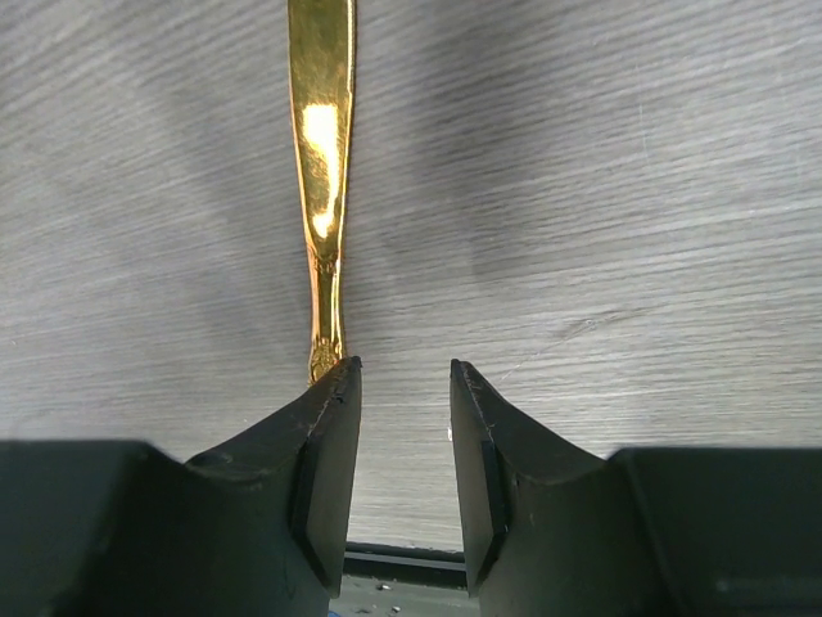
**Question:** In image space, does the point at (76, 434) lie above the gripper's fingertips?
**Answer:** No.

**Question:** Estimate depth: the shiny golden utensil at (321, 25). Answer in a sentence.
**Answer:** The depth of the shiny golden utensil at (321, 25) is 0.135 meters.

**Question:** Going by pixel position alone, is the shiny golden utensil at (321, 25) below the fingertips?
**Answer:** No.

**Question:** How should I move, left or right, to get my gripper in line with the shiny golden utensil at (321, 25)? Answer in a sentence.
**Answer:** To bring the tool in line with the shiny golden utensil at (321, 25), nudge it left.

